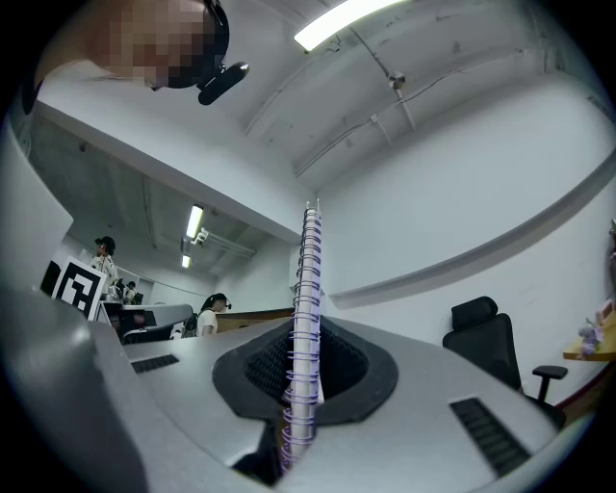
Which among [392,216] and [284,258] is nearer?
[392,216]

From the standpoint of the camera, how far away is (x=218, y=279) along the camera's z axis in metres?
5.897

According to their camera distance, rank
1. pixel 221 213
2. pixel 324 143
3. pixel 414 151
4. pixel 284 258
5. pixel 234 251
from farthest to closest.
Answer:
pixel 234 251 → pixel 221 213 → pixel 284 258 → pixel 324 143 → pixel 414 151

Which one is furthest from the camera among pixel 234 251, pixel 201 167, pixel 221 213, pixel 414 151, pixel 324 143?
pixel 234 251

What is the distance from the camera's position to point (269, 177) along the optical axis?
1688 millimetres

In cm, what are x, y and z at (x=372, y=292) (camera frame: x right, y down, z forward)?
(61.8, 45.1, 129.3)

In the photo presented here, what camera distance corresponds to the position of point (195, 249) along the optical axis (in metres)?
3.485

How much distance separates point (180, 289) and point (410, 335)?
7.477 meters

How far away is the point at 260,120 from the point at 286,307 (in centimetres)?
252.5

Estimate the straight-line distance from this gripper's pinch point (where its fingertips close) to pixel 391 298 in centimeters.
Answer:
133.8

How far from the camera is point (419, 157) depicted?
119.4cm

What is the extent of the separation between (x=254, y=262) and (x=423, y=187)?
11.257 feet

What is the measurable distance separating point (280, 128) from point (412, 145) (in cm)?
172.5

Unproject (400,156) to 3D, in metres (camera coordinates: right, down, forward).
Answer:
(1.094, -1.046, 1.376)

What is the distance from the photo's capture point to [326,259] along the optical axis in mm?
1669

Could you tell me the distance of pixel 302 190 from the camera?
214.5 centimetres

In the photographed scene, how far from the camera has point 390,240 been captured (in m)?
1.193

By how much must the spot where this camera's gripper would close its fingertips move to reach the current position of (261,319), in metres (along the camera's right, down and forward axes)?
(-0.893, 1.379, 2.460)

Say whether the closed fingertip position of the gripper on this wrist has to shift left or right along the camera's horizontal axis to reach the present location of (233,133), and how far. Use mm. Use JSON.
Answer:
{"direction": "left", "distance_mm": 950}

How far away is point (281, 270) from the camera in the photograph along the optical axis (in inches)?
94.14

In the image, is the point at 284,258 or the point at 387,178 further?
the point at 284,258

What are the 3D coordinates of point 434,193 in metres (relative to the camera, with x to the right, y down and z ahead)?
(1.118, -0.462, 0.997)

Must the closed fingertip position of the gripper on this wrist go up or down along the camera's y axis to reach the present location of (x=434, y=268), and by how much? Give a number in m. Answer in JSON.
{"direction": "down", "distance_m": 0.123}

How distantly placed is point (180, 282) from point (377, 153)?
774.5 centimetres

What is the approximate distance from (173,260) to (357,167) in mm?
7469

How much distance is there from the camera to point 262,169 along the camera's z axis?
5.360ft

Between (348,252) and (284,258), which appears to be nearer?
(348,252)
